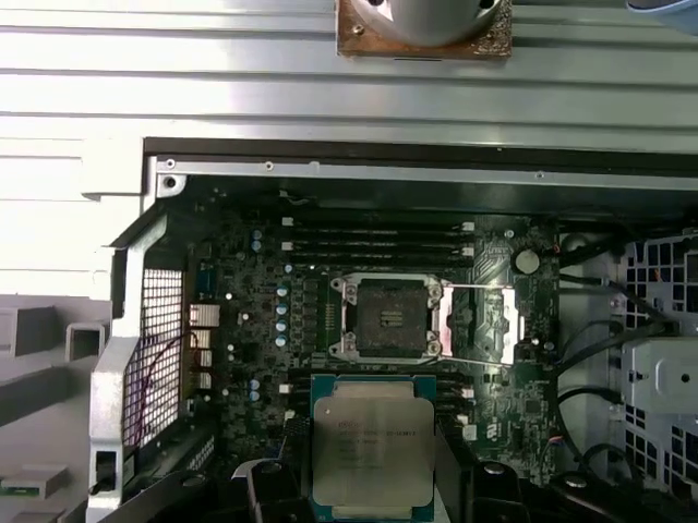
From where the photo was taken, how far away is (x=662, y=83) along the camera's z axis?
39.9 cm

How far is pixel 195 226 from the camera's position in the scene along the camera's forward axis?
0.287 metres

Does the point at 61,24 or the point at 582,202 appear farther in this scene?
the point at 61,24

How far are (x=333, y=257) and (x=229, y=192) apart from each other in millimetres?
109

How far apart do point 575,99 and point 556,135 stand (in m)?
0.039

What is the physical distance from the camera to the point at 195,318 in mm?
334

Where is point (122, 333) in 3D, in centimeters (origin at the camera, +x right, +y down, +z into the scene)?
(-11.8, 3.6, 22.7)

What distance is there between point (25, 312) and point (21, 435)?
0.115 metres

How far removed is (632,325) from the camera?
36.5 cm

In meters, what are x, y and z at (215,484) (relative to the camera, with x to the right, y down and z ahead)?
(-0.031, 0.052, 0.103)

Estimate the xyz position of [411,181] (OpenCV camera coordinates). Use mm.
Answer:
(33, -44, 223)

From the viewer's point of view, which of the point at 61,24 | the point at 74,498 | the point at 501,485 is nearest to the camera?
the point at 501,485

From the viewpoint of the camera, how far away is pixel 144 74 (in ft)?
1.287

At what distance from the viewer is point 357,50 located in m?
0.388

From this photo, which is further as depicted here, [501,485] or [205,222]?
[205,222]

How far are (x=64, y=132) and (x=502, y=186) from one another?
383 mm

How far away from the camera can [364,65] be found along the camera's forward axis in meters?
0.396

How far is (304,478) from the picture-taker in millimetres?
124

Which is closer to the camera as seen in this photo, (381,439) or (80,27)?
(381,439)

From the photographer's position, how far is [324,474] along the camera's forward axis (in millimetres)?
151

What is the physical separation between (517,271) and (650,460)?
7.06 inches

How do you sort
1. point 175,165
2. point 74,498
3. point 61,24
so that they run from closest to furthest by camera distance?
point 175,165 → point 74,498 → point 61,24

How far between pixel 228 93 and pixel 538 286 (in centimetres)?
32.3
